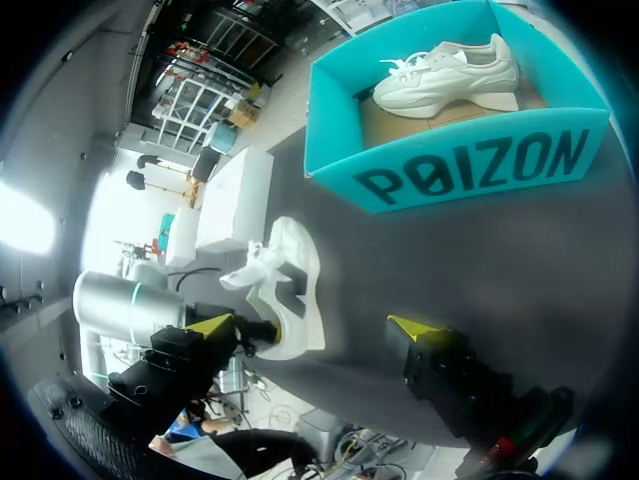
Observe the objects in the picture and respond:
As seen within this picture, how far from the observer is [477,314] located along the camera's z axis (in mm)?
204

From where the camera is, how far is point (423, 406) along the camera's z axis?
215 millimetres

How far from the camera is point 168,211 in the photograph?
12.075ft

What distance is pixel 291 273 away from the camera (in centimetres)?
38.7

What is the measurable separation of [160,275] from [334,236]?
0.33 m

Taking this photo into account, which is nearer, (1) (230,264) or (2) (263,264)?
(2) (263,264)

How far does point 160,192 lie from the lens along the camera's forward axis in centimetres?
354.1

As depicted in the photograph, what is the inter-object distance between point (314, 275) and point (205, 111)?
4254 millimetres

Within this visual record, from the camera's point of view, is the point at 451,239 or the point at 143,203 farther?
the point at 143,203

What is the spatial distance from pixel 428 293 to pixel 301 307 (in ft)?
0.73

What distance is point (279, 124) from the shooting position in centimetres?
223.9

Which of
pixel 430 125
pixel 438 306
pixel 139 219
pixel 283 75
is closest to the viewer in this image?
pixel 438 306

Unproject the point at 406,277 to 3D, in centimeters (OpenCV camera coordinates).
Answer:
(14.0, 5.4, 29.1)

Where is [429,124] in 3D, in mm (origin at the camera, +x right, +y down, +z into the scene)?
(204, -204, 287)

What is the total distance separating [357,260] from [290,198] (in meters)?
0.26

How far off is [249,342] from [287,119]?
2.45 meters

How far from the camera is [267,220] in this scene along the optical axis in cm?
58.2

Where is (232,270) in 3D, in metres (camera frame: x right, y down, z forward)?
(-0.282, 0.102, 0.692)

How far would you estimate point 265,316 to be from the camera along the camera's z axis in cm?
37.4

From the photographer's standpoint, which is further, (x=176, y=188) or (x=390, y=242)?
(x=176, y=188)

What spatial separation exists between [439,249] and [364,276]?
13.2cm

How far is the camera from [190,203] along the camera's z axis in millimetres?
4054

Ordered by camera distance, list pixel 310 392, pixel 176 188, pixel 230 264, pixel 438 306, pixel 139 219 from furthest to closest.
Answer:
pixel 176 188, pixel 139 219, pixel 230 264, pixel 310 392, pixel 438 306
